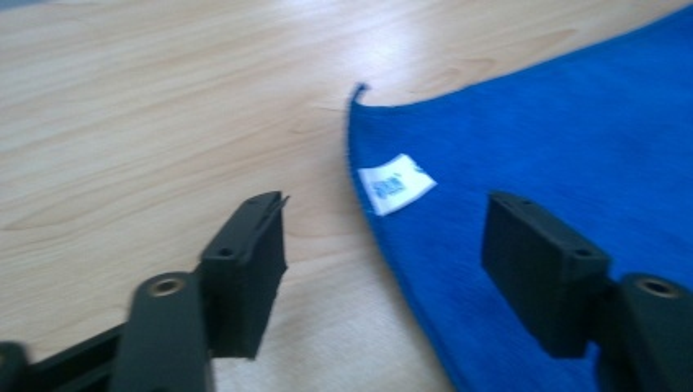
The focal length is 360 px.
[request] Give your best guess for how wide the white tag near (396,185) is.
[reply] about 2.9 centimeters
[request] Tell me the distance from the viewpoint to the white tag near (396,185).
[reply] about 15.7 centimeters
